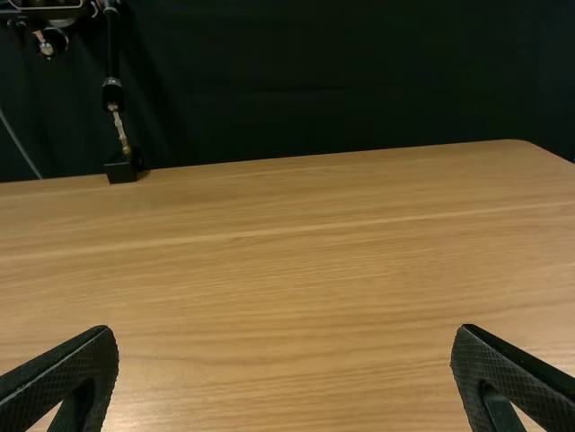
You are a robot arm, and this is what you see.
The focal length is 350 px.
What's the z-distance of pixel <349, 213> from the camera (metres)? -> about 0.444 m
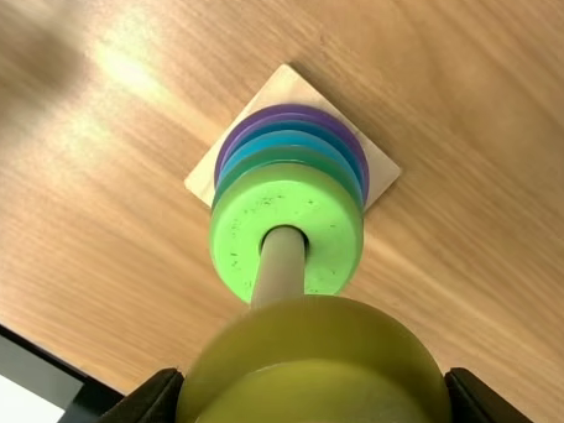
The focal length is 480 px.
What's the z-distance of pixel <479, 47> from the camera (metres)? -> about 0.251 m
